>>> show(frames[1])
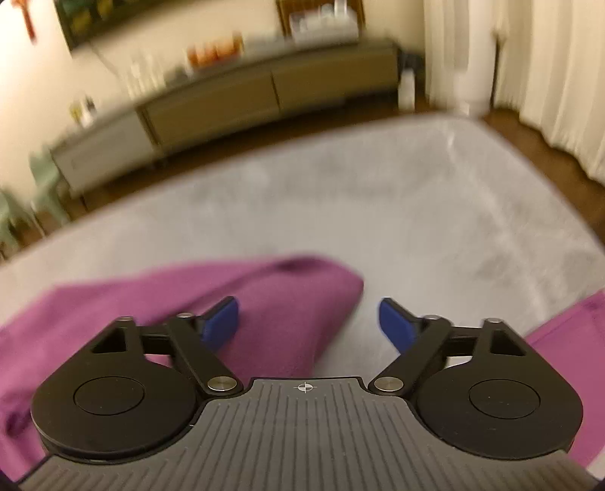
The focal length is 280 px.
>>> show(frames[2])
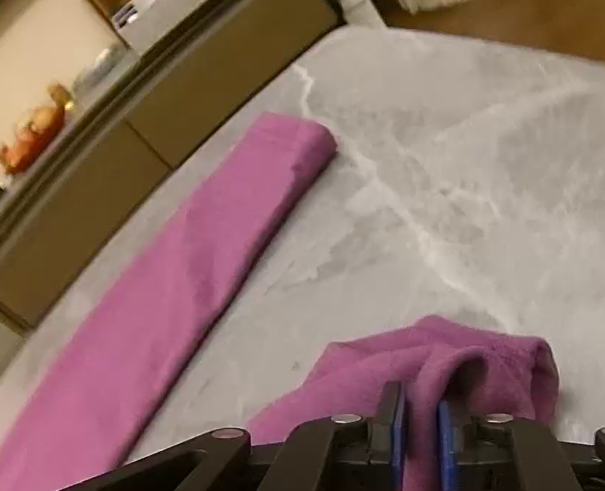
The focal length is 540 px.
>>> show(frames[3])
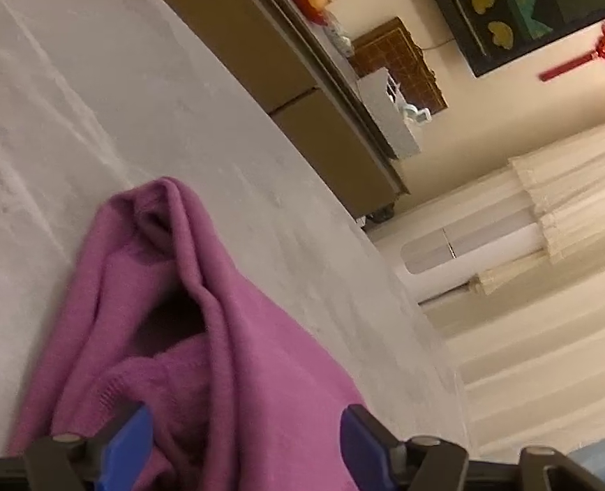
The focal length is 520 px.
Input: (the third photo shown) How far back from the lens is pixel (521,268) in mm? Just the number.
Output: 2224
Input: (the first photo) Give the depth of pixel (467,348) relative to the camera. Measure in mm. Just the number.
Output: 81
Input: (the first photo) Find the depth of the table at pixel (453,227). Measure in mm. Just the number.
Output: 266
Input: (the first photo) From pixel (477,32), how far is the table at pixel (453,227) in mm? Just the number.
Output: 1492
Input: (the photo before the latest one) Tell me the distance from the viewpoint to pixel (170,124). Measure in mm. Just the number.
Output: 1371
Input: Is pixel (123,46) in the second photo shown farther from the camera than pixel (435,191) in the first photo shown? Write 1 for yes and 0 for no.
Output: 1
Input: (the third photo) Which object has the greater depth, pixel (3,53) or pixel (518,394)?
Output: pixel (518,394)
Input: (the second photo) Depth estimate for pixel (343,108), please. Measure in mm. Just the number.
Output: 389
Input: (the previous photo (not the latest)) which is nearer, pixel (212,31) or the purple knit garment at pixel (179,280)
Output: purple knit garment at pixel (179,280)
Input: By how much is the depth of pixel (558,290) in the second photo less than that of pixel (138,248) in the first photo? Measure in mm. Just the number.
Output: 132
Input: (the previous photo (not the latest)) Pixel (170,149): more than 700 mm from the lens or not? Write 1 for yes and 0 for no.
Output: 1
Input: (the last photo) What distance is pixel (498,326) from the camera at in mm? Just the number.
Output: 2280
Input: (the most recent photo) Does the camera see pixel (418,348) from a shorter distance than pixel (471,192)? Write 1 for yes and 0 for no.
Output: 1
